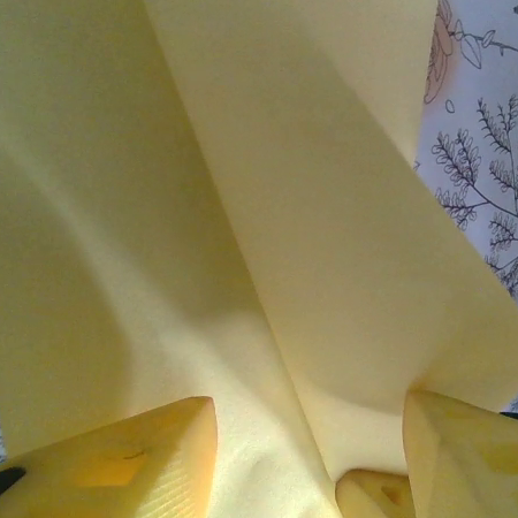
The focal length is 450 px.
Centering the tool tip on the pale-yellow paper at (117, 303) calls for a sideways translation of 0.037 m left.
